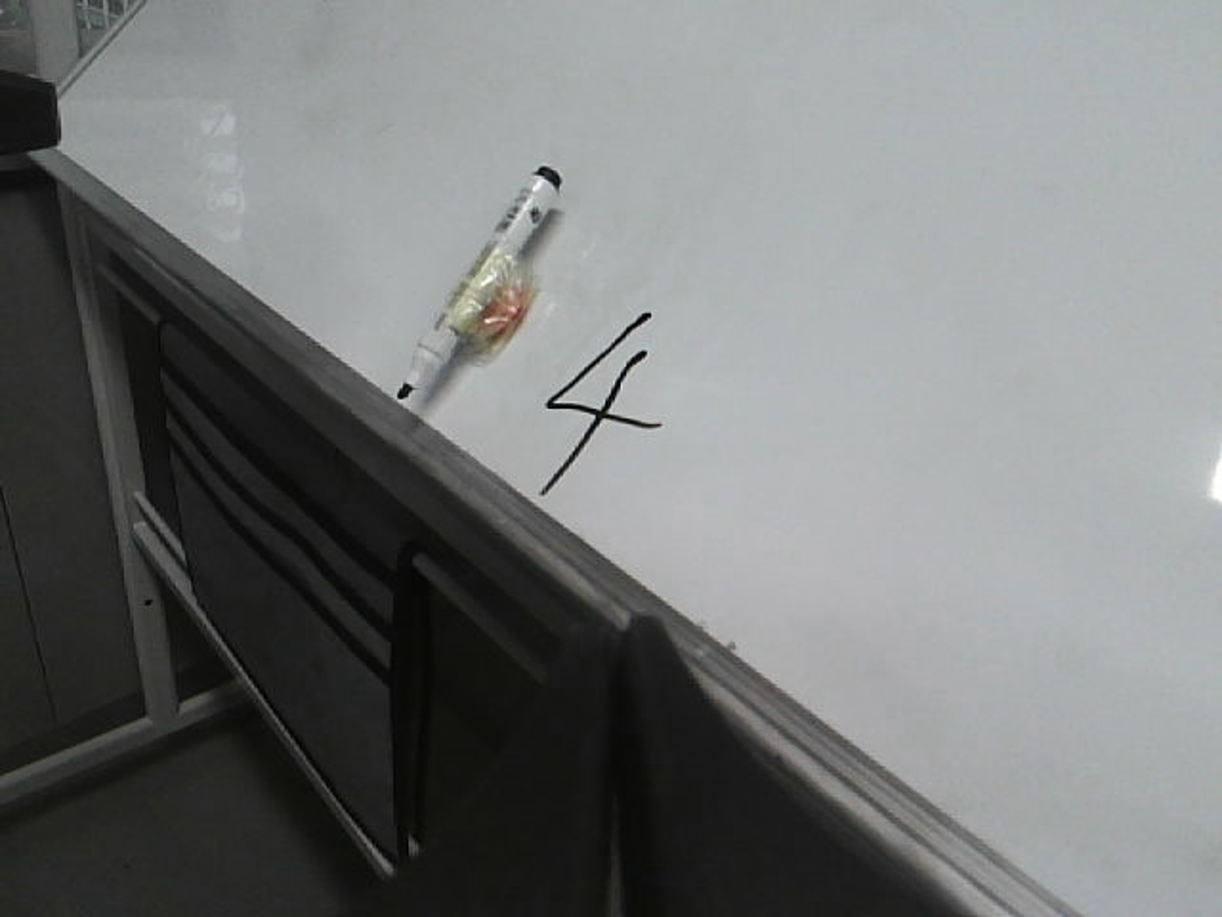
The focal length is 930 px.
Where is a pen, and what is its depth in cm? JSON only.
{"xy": [493, 295], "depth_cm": 42.4}
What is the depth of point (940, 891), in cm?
25.9
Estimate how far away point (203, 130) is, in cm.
66.9
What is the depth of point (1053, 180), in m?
0.34
